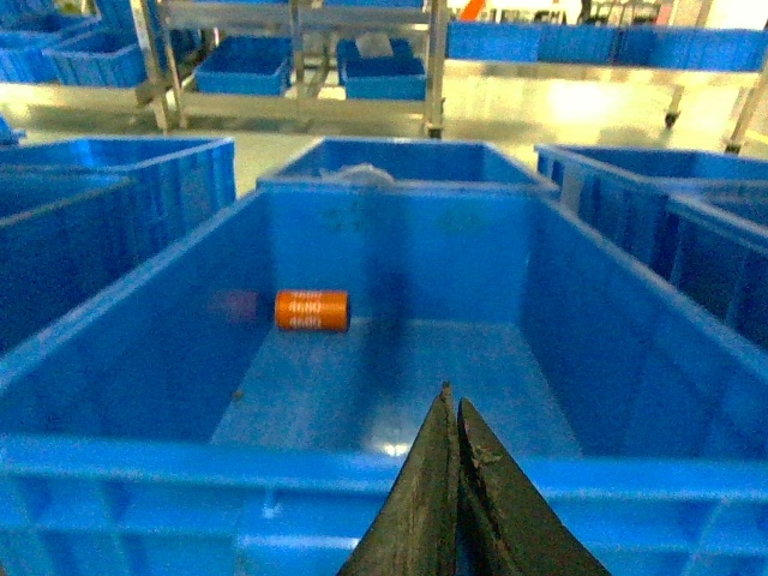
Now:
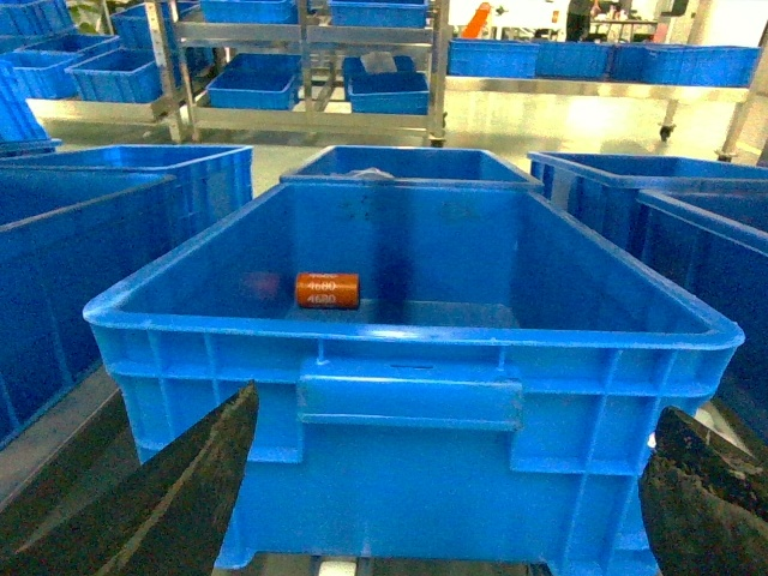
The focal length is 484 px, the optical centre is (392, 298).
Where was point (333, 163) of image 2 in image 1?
[322, 158]
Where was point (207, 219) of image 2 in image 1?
[181, 223]
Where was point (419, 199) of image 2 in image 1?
[417, 207]
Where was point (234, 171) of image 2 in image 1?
[213, 167]
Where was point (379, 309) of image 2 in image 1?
[372, 331]
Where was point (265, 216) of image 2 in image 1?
[235, 232]
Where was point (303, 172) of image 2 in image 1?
[285, 172]
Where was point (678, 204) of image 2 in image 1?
[720, 215]
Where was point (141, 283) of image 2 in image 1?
[27, 365]
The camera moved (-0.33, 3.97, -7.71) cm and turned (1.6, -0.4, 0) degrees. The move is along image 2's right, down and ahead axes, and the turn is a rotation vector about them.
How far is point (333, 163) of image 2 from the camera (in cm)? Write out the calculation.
Same point in image 1: (322, 158)
Lens distortion: small
Corrected for the turn = (322, 158) rotated by (-1.6, 0.4, 0) degrees = (326, 173)
Disparity in y = 173 - 163 = 10 px
Pixels from centre = 173 - 298 = -125 px
Depth = (focal length * move down - pixels from centre * move ahead) / disparity = (484 * 3.97 - (-125) * (-7.71)) / 10 = (1921.48 - 963.75) / 10 = 957.73 / 10 = 95.8 cm
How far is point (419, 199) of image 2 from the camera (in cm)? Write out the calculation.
Same point in image 1: (417, 207)
Lens distortion: small
Corrected for the turn = (417, 207) rotated by (-1.6, 0.4, 0) degrees = (420, 221)
Disparity in y = 221 - 199 = 22 px
Pixels from centre = 221 - 298 = -77 px
Depth = (focal length * move down - pixels from centre * move ahead) / disparity = (484 * 3.97 - (-77) * (-7.71)) / 22 = (1921.48 - 593.67) / 22 = 1327.81 / 22 = 60.4 cm
